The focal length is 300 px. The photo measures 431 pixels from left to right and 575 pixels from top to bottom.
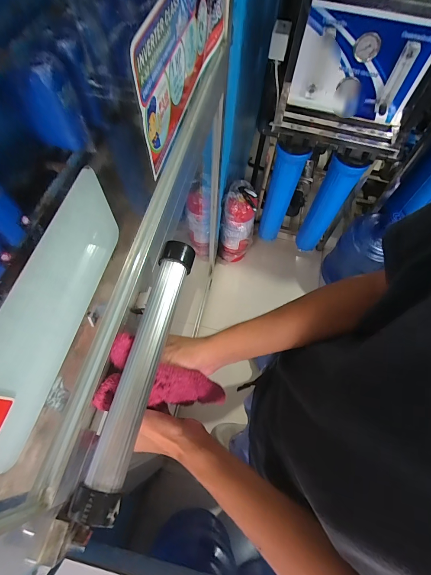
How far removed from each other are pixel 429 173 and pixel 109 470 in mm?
1229

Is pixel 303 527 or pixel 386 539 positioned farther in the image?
pixel 303 527

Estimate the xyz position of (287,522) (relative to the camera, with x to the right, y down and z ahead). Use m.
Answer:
(0.072, 0.235, 0.299)

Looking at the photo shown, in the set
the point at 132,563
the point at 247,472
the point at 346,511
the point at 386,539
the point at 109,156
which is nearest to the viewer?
the point at 386,539

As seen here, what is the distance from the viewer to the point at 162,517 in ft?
3.70

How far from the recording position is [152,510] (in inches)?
44.44

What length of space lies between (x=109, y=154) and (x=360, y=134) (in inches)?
50.80

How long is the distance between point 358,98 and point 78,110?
1261 mm

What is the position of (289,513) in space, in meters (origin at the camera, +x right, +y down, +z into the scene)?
(0.076, 0.232, 0.306)

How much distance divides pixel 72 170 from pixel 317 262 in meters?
1.33

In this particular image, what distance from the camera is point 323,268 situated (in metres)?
1.50

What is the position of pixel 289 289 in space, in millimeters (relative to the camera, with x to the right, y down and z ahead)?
(368, 10, 1493)

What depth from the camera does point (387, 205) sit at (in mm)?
1201

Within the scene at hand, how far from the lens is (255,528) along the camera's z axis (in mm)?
298

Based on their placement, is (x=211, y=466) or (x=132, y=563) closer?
(x=211, y=466)

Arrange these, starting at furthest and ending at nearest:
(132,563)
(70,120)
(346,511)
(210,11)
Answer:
(70,120)
(210,11)
(132,563)
(346,511)

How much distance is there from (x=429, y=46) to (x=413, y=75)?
6.7 cm

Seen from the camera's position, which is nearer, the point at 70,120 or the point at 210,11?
the point at 210,11

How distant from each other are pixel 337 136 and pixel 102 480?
3.430 feet

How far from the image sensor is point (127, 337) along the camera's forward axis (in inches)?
13.18

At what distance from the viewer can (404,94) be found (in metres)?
0.89

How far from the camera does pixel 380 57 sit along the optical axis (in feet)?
2.67

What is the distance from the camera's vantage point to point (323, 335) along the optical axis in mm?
374
